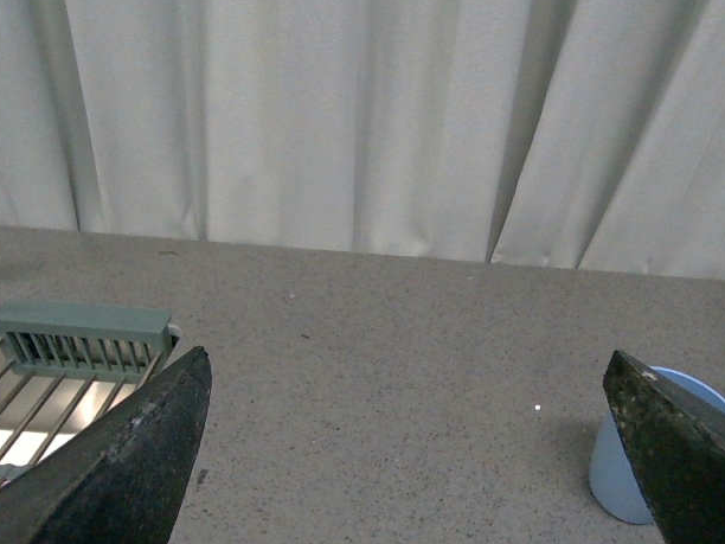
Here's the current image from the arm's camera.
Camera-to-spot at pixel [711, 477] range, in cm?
Around 7.2 centimeters
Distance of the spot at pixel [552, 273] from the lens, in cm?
Around 65.3 centimeters
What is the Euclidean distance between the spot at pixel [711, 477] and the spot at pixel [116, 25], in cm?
Around 62.3 centimeters
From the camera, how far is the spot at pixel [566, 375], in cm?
Around 48.9 centimeters
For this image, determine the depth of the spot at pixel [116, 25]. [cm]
Around 51.3 centimeters
